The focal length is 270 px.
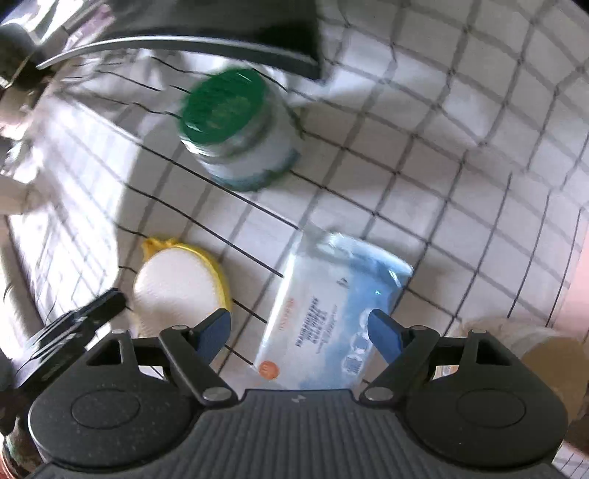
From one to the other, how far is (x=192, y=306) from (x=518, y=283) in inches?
11.63

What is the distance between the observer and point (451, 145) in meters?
0.20

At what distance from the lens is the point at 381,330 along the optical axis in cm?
10.5

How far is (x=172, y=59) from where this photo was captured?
271mm

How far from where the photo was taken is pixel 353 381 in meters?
0.21

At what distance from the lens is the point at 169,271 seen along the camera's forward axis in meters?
0.24

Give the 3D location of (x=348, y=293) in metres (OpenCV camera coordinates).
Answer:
(0.039, 0.034, 0.211)

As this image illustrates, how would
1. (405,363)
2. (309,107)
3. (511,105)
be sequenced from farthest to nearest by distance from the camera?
(309,107) > (511,105) > (405,363)

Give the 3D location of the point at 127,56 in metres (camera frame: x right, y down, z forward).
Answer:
(-0.251, -0.283, 0.271)

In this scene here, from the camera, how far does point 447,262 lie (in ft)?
0.66

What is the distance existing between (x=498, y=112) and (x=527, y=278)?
0.475 ft

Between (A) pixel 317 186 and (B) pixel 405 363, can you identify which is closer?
(B) pixel 405 363

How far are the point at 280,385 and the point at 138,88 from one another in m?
0.36

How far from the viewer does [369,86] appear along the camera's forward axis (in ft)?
0.67

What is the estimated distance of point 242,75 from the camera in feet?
0.55

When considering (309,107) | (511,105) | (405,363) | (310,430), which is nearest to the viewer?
(310,430)

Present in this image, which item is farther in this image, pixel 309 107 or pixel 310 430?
pixel 309 107

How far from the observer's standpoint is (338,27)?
18.1 centimetres

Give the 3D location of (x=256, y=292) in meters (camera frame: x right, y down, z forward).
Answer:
(-0.036, 0.037, 0.235)

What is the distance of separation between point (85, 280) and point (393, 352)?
0.38 m

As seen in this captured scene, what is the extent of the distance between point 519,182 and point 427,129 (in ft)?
0.33

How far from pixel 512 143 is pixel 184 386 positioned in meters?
0.27
